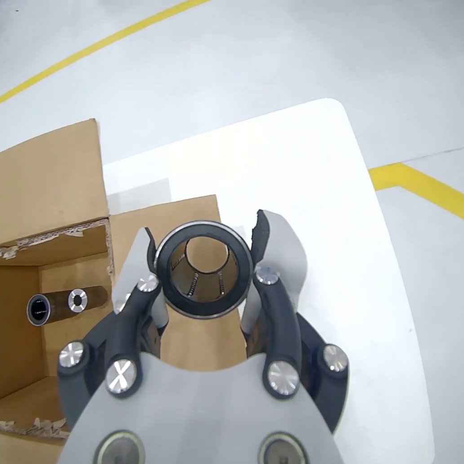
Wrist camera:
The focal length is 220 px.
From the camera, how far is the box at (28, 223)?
Approximately 10.0 in.

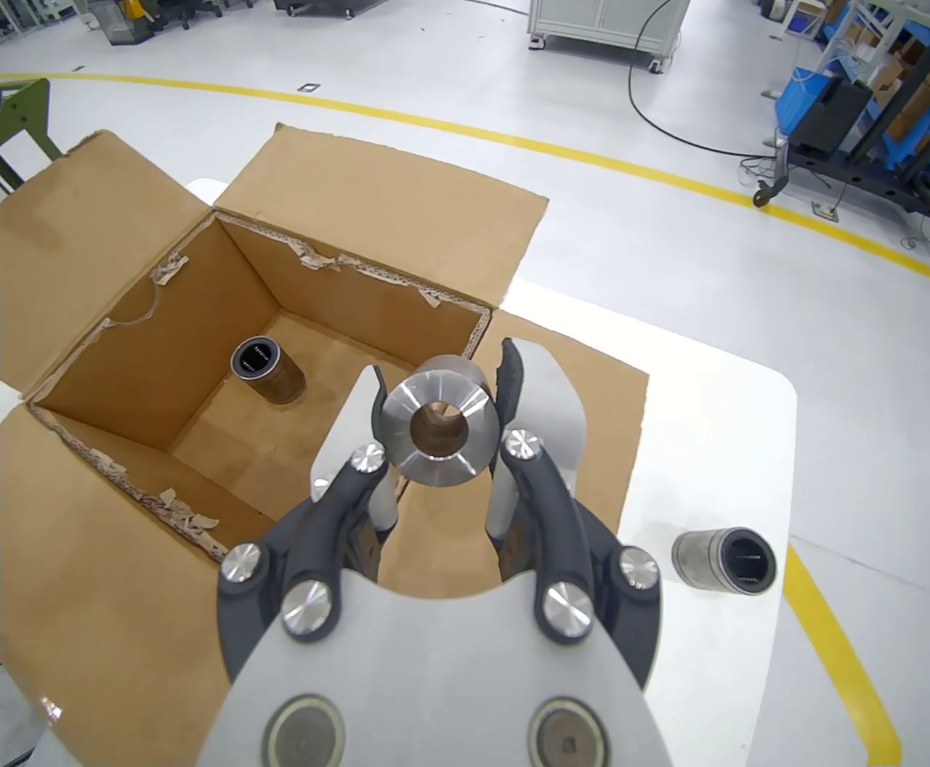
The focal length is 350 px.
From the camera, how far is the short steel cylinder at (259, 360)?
Approximately 14.7 in.

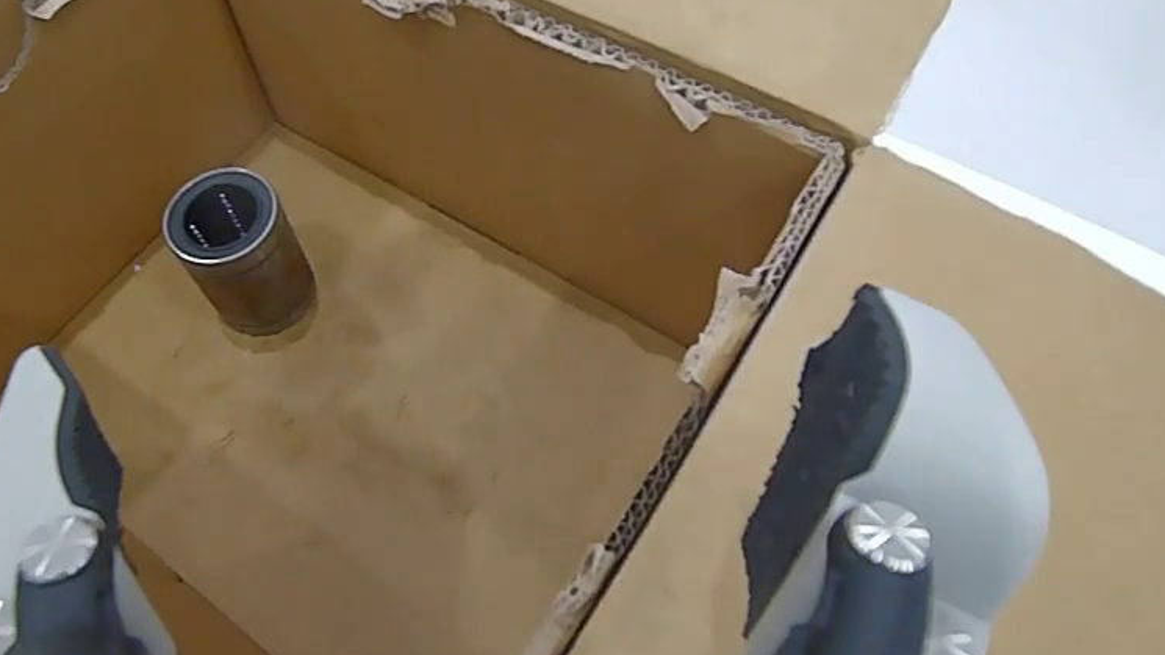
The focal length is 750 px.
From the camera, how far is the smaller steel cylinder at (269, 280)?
Approximately 13.1 in.

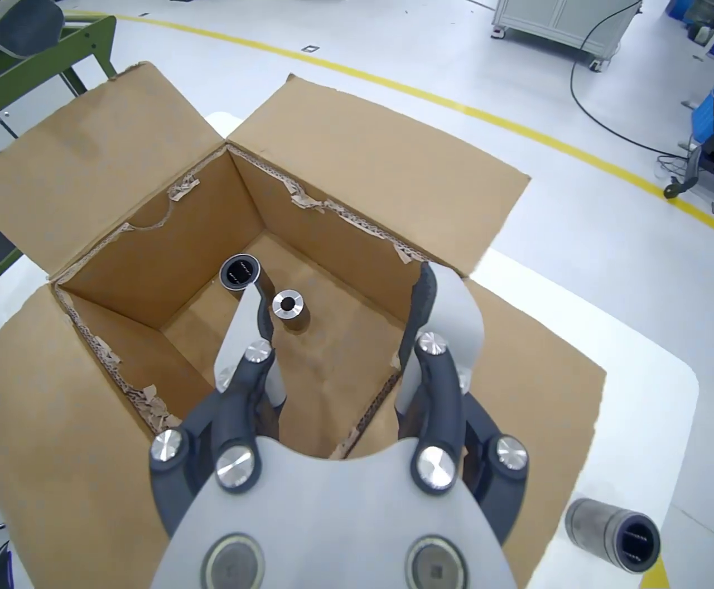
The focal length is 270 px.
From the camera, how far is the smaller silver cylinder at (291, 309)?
Approximately 13.3 in.

